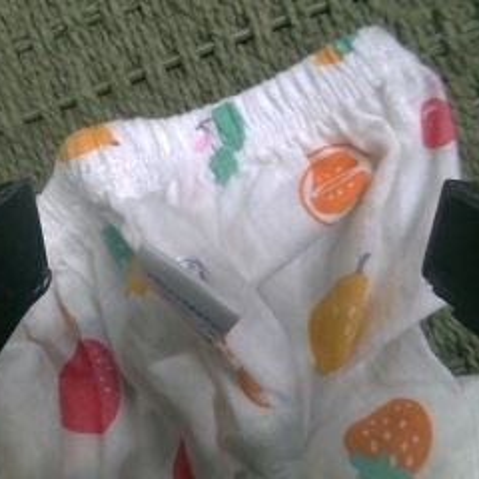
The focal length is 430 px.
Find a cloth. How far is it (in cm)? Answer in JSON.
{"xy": [216, 354], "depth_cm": 9.8}
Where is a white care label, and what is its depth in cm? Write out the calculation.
Pixel: (176, 276)
Edges: (141, 245), (232, 326)
Span in pixels = √((232 − 141)² + (326 − 245)²) = 122 px
Real span ≈ 2.1 cm
Depth = focal length × real span ÷ span in pixels = 430 × 2.1 ÷ 122 = 7.4 cm
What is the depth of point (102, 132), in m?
0.111
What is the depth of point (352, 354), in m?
0.130
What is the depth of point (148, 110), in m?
0.137
